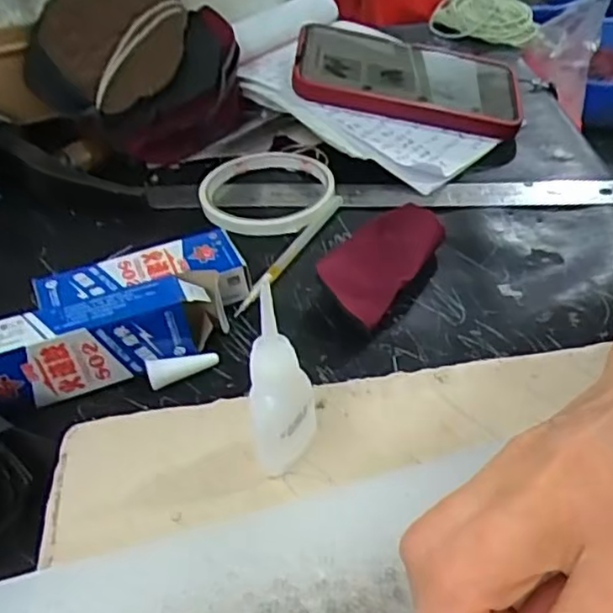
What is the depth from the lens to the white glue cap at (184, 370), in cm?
32.9
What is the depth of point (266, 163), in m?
0.430
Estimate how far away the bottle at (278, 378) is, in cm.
23.5
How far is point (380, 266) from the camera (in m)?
0.377
